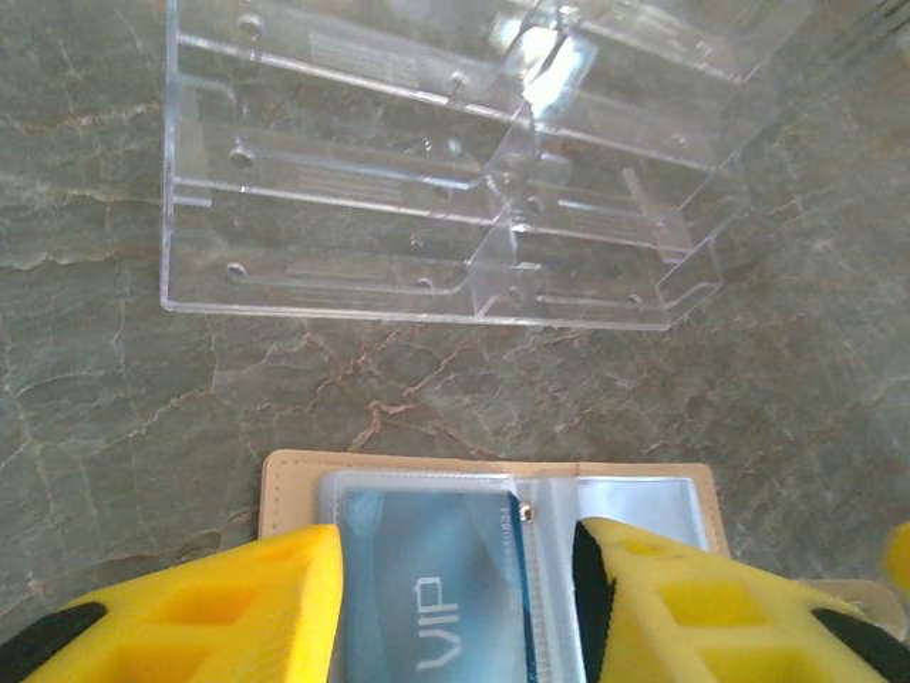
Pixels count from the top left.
the blue credit card less than 0.08 metres from the end effector fingertips
Write 1 for yes and 0 for no.
Answer: 1
